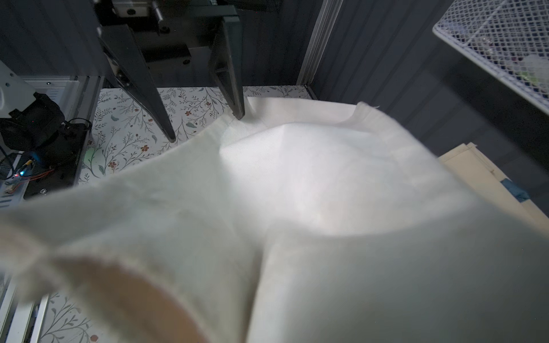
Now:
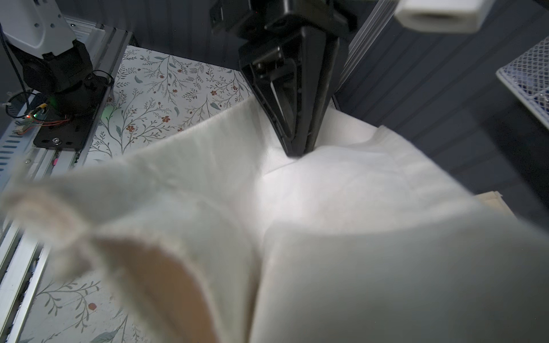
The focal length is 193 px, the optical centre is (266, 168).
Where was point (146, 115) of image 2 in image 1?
[126, 149]
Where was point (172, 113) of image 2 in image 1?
[150, 141]
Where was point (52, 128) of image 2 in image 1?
[39, 180]
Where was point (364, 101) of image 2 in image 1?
[337, 86]
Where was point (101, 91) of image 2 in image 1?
[81, 137]
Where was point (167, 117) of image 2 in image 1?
[146, 146]
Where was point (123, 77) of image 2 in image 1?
[100, 119]
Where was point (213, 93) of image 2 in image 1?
[187, 113]
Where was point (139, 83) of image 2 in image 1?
[116, 121]
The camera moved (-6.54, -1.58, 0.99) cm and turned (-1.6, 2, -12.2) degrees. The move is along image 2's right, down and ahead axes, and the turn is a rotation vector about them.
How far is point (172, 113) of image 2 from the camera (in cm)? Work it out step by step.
In image 1: (150, 141)
Lens distortion: small
Without the rotation = (150, 141) rotated by (1.6, -2, 12.2) degrees = (149, 110)
Shift in x = 149 - 172 = -23 px
Pixels from centre = 149 - 266 = -117 px
Depth = (focal length · move right - pixels from centre · move ahead) / shift = (193 · (-6.54) - (-117) · 0.99) / (-23) = (-1262.22 - (-115.83)) / (-23) = -1146.39 / (-23) = 49.8 cm
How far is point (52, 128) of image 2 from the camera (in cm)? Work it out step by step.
In image 1: (39, 180)
Lens distortion: small
Without the rotation = (39, 180) rotated by (1.6, -2, 12.2) degrees = (25, 124)
Shift in x = 25 - 52 = -27 px
Pixels from centre = 25 - 266 = -241 px
Depth = (focal length · move right - pixels from centre · move ahead) / shift = (193 · (-6.54) - (-241) · 0.99) / (-27) = (-1262.22 - (-238.59)) / (-27) = -1023.63 / (-27) = 37.9 cm
